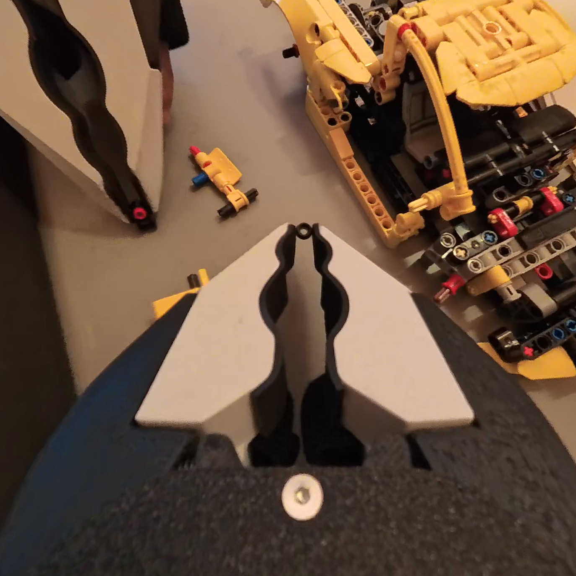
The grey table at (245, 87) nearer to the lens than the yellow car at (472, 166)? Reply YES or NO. NO
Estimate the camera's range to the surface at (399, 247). Somewhere near 17.5 centimetres.
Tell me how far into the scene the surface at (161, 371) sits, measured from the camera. It's 7.7 centimetres away.
